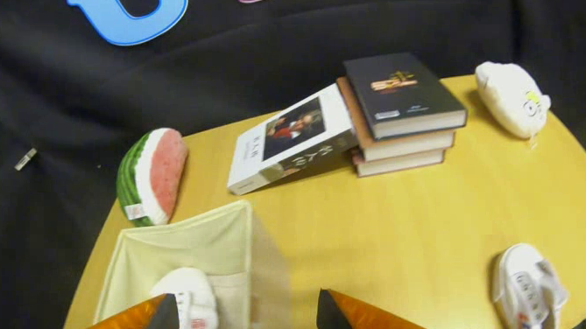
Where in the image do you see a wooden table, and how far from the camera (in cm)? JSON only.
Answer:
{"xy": [397, 241], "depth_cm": 40.5}

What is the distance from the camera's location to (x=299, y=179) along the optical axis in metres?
0.560

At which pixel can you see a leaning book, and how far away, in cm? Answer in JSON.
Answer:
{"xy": [293, 141], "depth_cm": 51.7}

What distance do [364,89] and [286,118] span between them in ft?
0.572

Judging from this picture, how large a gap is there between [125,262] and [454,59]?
1.045 meters

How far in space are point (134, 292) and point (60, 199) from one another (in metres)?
0.829

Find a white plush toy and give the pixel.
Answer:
(512, 97)

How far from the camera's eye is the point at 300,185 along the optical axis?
548 millimetres

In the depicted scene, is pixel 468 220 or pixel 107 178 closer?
pixel 468 220

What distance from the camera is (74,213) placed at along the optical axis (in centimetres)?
84.1

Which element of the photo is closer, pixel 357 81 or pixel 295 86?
pixel 357 81

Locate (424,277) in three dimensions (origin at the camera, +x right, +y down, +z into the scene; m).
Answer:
(0.192, 0.176, 0.347)

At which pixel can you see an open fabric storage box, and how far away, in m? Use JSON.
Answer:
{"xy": [213, 241], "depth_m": 0.341}

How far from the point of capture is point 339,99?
52.6cm

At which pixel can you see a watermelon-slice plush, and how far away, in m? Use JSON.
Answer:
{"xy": [153, 177], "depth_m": 0.567}

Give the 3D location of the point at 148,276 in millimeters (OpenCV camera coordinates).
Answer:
(-210, 191, 356)

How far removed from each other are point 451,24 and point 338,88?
543 millimetres

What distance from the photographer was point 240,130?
0.761m

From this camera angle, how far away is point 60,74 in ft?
2.142

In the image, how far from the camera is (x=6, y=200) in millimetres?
622

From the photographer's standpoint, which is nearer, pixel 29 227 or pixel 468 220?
pixel 468 220

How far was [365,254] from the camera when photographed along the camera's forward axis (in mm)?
405
